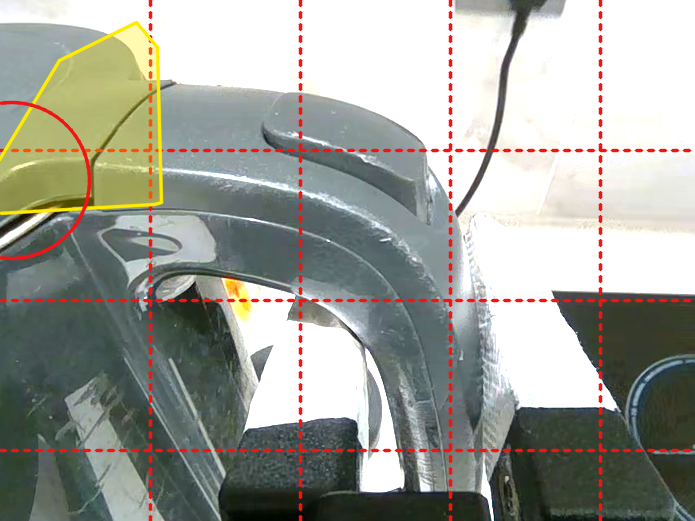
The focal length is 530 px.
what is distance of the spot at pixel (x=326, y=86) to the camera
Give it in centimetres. 48.9 cm.
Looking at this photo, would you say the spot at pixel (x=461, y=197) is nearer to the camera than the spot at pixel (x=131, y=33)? No.
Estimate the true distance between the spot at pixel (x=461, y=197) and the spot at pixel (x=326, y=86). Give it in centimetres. 18.9 cm.
